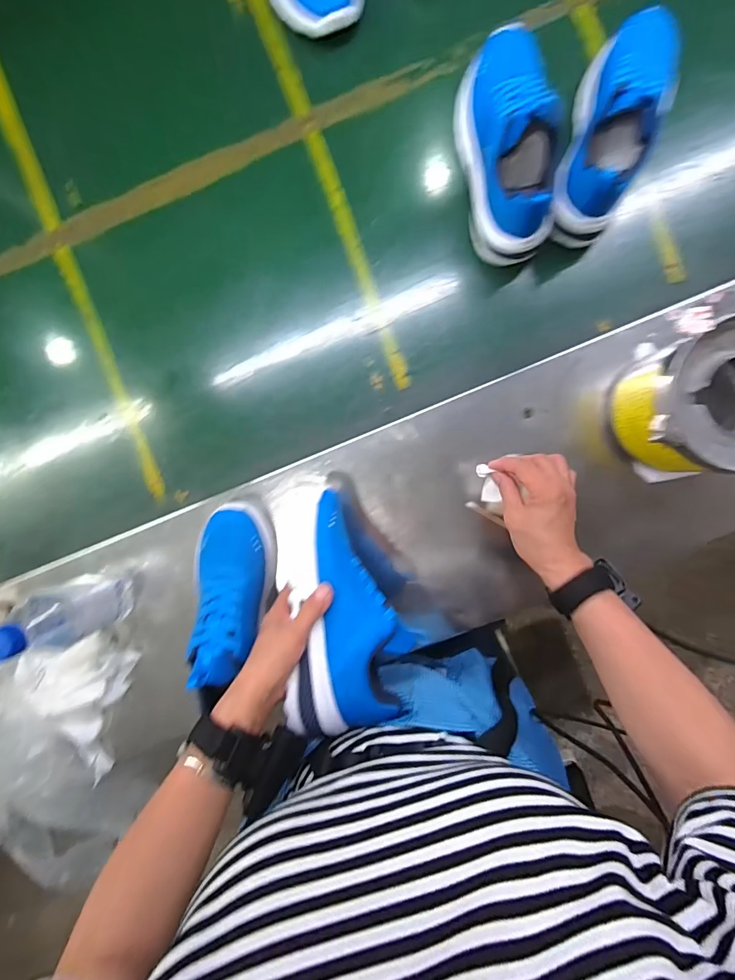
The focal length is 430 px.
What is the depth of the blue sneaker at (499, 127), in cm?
46.5
